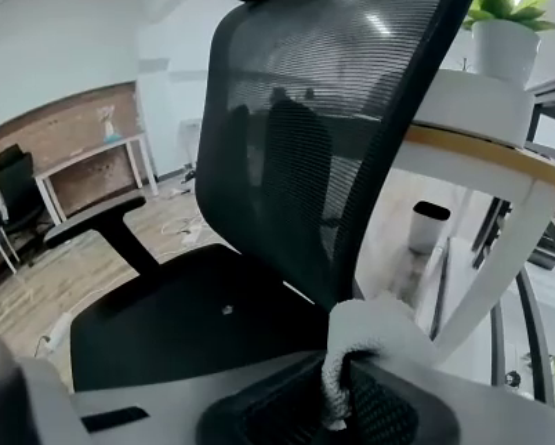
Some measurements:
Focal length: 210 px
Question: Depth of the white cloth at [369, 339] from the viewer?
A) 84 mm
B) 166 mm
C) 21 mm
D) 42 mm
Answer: A

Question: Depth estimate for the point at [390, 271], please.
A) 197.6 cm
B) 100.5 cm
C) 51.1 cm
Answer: B

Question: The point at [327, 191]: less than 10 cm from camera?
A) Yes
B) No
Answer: B

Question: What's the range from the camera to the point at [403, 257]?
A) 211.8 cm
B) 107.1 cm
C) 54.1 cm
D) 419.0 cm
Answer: B

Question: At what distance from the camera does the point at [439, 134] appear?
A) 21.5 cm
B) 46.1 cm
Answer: A

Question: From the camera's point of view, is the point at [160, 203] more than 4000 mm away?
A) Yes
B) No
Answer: B

